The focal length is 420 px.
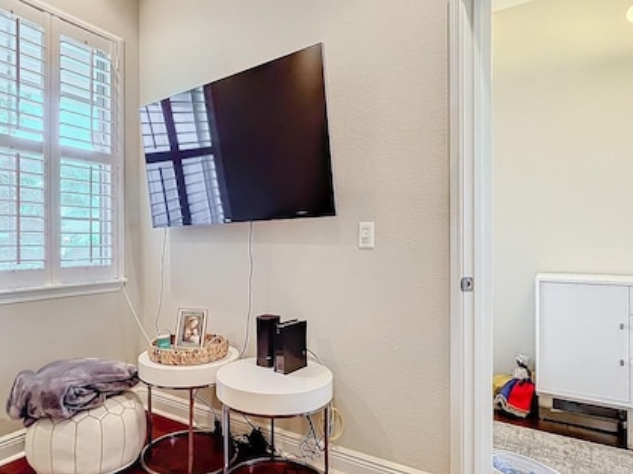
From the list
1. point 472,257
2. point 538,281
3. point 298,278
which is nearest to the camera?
point 472,257

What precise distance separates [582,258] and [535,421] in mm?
1031

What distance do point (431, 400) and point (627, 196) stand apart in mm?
1729

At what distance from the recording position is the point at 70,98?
7.31 ft

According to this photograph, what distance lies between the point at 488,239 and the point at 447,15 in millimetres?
901

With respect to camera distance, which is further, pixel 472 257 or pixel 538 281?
pixel 538 281

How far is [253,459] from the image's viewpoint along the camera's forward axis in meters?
2.07

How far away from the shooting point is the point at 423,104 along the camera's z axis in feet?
5.99

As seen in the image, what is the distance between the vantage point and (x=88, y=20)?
2358 mm

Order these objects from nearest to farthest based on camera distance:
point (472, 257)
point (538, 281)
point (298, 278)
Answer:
point (472, 257), point (298, 278), point (538, 281)

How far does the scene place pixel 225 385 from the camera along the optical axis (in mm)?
1689

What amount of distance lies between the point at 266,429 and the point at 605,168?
2.46 metres

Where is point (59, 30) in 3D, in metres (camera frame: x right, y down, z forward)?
(-1.44, -1.16, 2.18)

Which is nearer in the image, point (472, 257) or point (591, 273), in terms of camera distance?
point (472, 257)

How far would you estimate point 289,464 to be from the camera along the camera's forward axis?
2.08m

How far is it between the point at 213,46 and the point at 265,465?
2.28m

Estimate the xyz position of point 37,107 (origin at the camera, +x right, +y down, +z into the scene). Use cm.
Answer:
(-149, -69, 205)

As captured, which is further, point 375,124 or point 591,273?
point 591,273

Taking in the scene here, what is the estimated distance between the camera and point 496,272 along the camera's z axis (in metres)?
3.12

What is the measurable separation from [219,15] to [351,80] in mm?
959

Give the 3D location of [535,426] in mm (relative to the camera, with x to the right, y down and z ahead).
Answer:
(1239, 1100, 2652)

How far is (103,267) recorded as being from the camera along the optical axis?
244cm

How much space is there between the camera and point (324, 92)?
5.91ft
